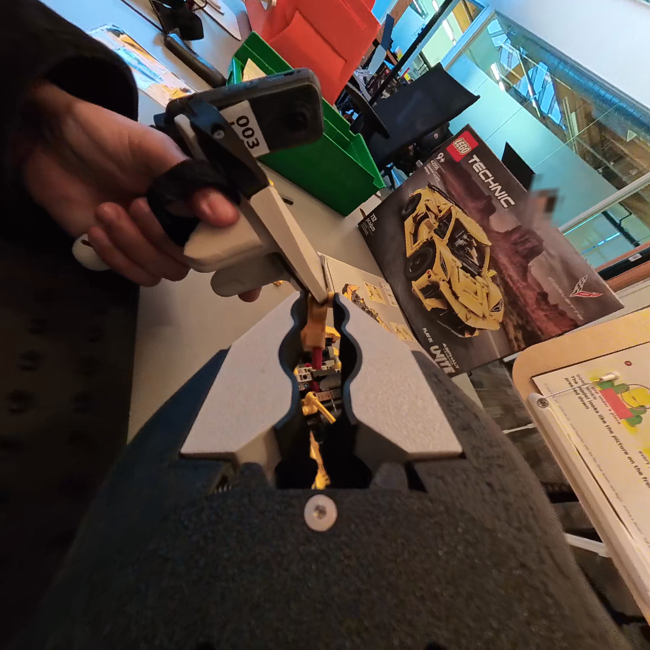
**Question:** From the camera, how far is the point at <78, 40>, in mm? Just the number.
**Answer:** 147

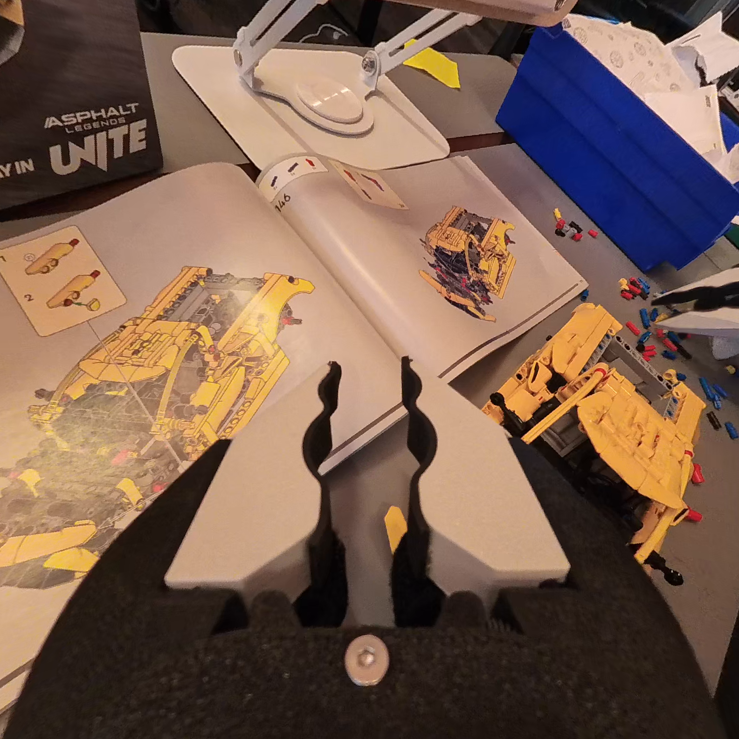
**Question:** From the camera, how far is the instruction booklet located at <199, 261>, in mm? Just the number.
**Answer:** 214

